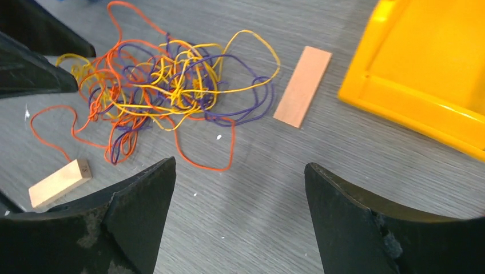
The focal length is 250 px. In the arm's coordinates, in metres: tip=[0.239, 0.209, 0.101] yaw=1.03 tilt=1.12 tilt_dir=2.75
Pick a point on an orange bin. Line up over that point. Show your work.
Orange bin: pixel (414, 80)
Spot straight below the gripper: (266, 175)
Gap right in the image ≈ 0.132 m
Gap up in the image ≈ 0.079 m
Image right, in the arm's axes = (cos(yaw), sin(yaw)) = (cos(1.03), sin(1.03)) = (0.515, 0.857)
Image up, in the arm's axes = (-sin(yaw), cos(yaw)) = (-0.857, 0.515)
Move = gap right × image right + gap up × image up = 0.132 × (0.515, 0.857) + 0.079 × (-0.857, 0.515) = (0.000, 0.154) m
Goal = tip + move = (0.239, 0.209) + (0.000, 0.154) = (0.239, 0.363) m
Distance to move = √(0.000² + 0.154²) = 0.154 m
Lined up before moving (within 0.02 m)? 0.154 ≥ 0.02, so no
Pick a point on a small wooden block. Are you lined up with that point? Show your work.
Small wooden block: pixel (71, 176)
Spot straight below the gripper: (266, 175)
Gap right in the image ≈ -0.216 m
Gap up in the image ≈ -0.001 m
Image right, in the arm's axes = (cos(yaw), sin(yaw)) = (cos(1.03), sin(1.03)) = (0.515, 0.857)
Image up, in the arm's axes = (-sin(yaw), cos(yaw)) = (-0.857, 0.515)
Move = gap right × image right + gap up × image up = -0.216 × (0.515, 0.857) + (-0.001) × (-0.857, 0.515) = (-0.110, -0.186) m
Goal = tip + move = (0.239, 0.209) + (-0.110, -0.186) = (0.129, 0.023) m
Distance to move = √((-0.110)² + (-0.186)²) = 0.216 m
Lined up (within 0.02 m)? 0.216 ≥ 0.02, so no
